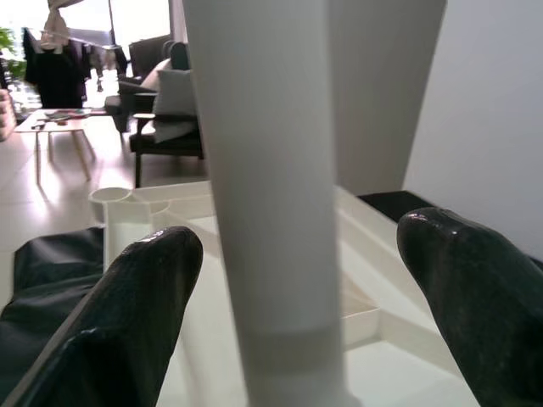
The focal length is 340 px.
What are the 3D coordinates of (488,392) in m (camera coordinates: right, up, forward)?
(0.043, -0.038, 0.067)

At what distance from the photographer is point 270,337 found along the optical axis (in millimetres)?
101

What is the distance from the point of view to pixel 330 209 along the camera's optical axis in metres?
0.10

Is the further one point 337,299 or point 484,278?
point 337,299

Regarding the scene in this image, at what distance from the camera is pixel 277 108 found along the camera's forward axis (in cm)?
8.3

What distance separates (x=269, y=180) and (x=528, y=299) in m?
0.06

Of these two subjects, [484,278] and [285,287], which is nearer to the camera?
[484,278]

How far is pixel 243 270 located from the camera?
0.10 m

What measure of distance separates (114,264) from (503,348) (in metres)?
0.08

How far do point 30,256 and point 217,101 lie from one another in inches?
16.74

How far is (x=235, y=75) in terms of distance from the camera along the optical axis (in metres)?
0.08

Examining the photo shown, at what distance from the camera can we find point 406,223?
0.315 ft

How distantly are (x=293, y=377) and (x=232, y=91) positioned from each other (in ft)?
0.28

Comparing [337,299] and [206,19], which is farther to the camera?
[337,299]

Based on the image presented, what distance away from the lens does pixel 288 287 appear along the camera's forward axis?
0.313 ft

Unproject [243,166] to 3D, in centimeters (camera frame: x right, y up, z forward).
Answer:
(-0.7, 0.8, 8.8)

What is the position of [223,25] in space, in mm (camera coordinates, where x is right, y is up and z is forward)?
(-11, 38, 76)

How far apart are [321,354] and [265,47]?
0.09m

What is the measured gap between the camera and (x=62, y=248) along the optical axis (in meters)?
0.42

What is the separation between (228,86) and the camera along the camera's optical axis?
0.268 ft
